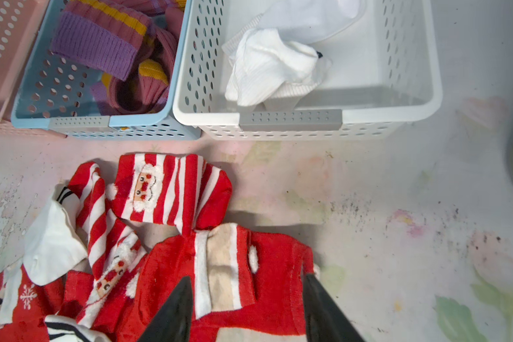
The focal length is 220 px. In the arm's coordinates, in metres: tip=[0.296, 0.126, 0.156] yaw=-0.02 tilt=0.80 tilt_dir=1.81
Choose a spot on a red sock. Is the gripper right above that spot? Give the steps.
Red sock: at (264, 271)
Where the gripper would land: (277, 255)
Error right in the picture ≈ -0.013 m
Error up in the picture ≈ -0.015 m
Picture right, in the arm's axes = (cos(yaw), sin(yaw)) = (cos(-0.02), sin(-0.02)) = (1.000, -0.020)
Picture up, in the arm's axes = (-sin(yaw), cos(yaw)) = (0.020, 1.000)
Move = error right · picture right + error up · picture up = -0.013 · (1.000, -0.020) + (-0.015) · (0.020, 1.000) = (-0.013, -0.015) m
Goal = tip + move = (0.296, 0.126) + (-0.013, -0.015) = (0.283, 0.111) m
Length of the move = √((-0.013)² + (-0.015)²) = 0.01985 m
Lined up (within 0.02 m)? 0.01985 < 0.02, so yes
